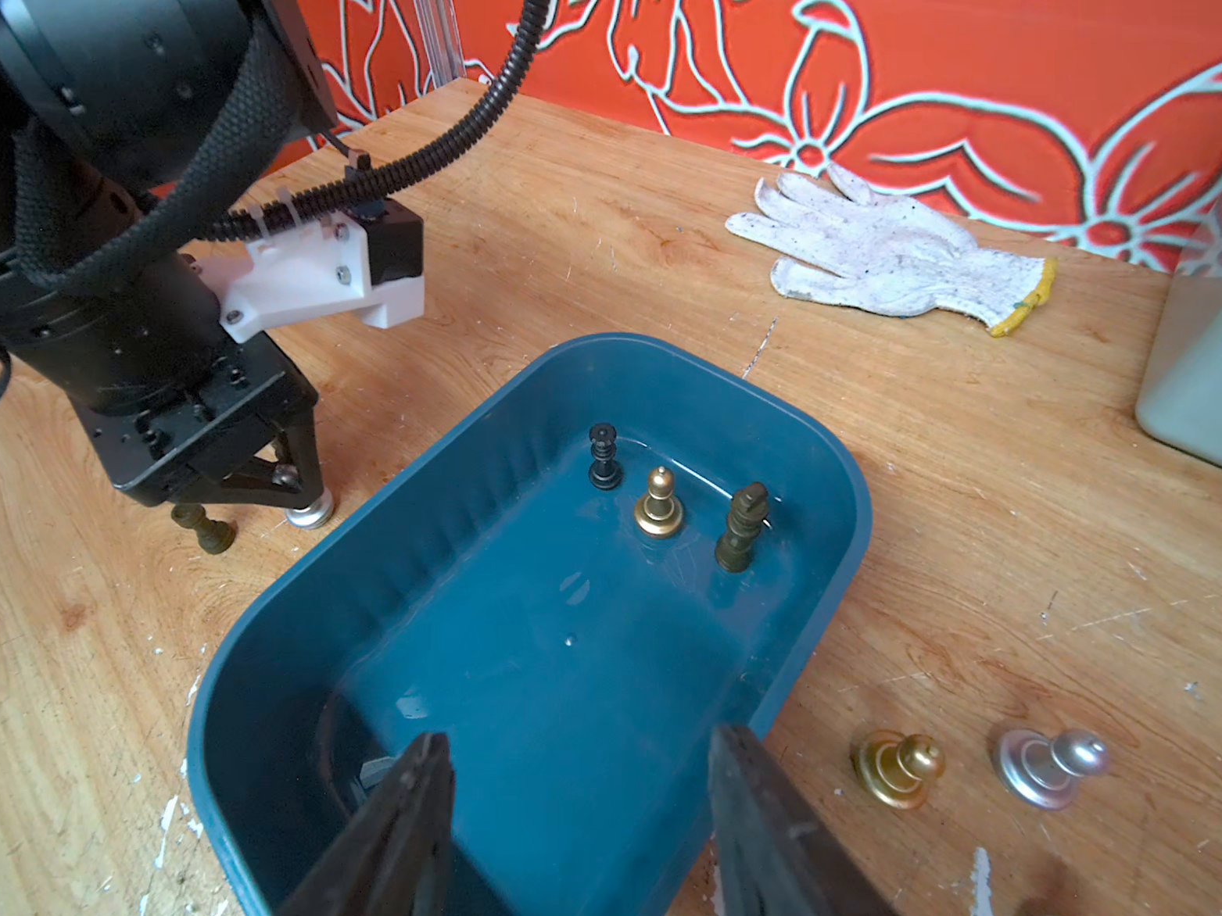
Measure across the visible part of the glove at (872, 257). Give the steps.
Physical span ≈ 20.5 cm
Opposite edges: (758, 207), (1020, 322)
Span in the image = √((1020 - 758)² + (322 - 207)²) = 286 px
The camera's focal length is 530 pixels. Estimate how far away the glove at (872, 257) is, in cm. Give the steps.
Depth = focal length × physical span / span in the image = 530 × 20.5 / 286 = 38.0 cm
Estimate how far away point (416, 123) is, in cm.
62.9
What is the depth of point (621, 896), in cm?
19.0
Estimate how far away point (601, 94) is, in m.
0.613
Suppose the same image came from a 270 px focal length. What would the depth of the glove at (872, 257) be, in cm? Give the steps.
Depth = focal length × physical span / span in the image = 270 × 20.5 / 286 = 19.4 cm
